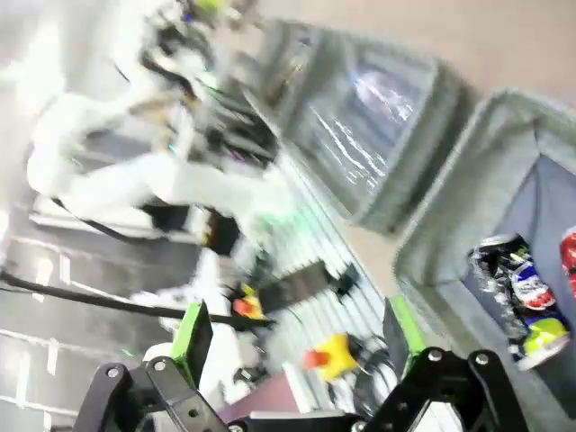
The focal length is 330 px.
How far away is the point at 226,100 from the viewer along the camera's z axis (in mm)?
2120

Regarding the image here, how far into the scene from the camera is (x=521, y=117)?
9.38 inches

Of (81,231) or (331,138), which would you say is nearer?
(331,138)

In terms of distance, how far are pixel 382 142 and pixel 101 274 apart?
11.710 feet

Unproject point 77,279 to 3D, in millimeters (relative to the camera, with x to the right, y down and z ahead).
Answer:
(-2304, 626, 3007)

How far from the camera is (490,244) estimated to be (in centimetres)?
26.4

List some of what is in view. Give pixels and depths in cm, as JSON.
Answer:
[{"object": "dark can", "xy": [523, 288], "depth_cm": 23.0}, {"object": "basket", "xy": [450, 197], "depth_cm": 30.0}]

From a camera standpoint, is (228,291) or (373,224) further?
(228,291)

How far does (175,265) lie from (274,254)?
2993 millimetres

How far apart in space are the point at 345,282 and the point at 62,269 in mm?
3452

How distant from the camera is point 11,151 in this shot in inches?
90.17

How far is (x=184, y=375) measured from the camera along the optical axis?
4.07 inches

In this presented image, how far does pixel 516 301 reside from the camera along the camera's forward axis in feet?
0.756

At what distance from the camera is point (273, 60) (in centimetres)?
77.7

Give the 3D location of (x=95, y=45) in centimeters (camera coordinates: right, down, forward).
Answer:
(-268.3, -246.2, 349.4)

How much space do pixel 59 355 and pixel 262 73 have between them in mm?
3122

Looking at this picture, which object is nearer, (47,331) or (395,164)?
(395,164)

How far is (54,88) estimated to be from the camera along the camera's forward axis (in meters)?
2.865
